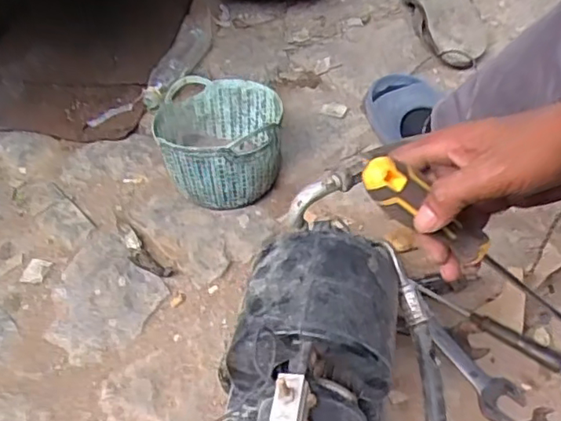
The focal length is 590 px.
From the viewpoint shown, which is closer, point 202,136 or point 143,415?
point 143,415

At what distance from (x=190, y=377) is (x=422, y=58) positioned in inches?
27.83

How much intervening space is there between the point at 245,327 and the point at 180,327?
1.078 ft

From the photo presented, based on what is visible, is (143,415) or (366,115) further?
(366,115)

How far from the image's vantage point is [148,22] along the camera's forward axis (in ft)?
4.18

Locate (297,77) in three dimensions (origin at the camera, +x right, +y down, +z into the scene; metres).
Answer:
(0.032, -0.245, 1.096)

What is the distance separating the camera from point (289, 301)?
45.5cm

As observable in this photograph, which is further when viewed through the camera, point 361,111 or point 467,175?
point 361,111

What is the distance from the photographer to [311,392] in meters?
0.41

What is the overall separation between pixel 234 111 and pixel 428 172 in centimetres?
56.3

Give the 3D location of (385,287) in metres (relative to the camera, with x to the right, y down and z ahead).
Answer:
(0.085, 0.063, 0.487)

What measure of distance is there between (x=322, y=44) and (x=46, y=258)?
0.65 metres

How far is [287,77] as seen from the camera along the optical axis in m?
1.10

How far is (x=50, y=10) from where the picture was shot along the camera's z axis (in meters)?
1.29

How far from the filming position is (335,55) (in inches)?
44.41

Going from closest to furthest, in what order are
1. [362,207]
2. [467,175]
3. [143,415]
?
[467,175] < [143,415] < [362,207]

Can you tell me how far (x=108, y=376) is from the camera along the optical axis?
727 mm

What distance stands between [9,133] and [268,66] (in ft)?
1.53

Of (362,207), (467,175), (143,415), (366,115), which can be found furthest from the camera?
(366,115)

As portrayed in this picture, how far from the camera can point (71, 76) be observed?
106.9 cm

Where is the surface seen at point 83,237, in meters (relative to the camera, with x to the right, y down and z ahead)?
(-0.288, 0.040, 0.859)

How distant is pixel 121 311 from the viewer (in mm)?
772

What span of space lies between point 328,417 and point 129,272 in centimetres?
46.1
